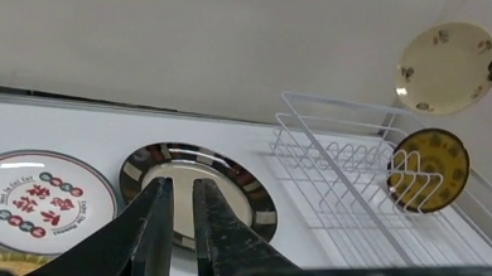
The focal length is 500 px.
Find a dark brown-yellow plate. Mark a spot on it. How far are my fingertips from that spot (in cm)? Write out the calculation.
Where the fingertips would meet: pixel (181, 185), depth ≈ 14.9 cm
Dark brown-yellow plate: pixel (428, 170), depth ≈ 81.1 cm
Forward = object depth − fingertip depth = 81.1 − 14.9 = 66.2 cm
Right of the fingertips ≈ 38.2 cm
Down from the fingertips ≈ 4.8 cm
Distance = √(forward² + right² + down²) = √(66.2² + 38.2² + 4.8²) = 76.6 cm
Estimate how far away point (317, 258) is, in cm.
68.0
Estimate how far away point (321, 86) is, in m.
1.00
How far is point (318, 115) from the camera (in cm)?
104.6
